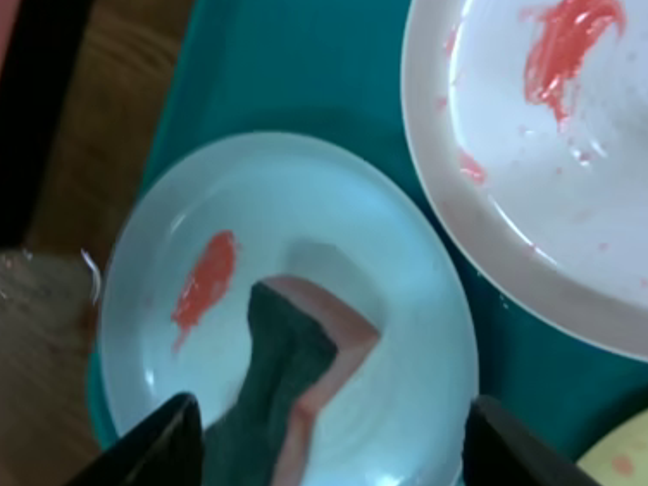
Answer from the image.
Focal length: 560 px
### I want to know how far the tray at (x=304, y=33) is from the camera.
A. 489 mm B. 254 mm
B

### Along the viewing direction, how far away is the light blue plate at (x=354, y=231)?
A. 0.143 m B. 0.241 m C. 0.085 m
B

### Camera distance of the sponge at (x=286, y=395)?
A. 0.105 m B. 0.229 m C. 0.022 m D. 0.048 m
B

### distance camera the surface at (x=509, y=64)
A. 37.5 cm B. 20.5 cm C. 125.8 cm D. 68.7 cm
B

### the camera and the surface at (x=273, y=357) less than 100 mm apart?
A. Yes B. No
B

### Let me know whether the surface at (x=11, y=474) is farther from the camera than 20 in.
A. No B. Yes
A

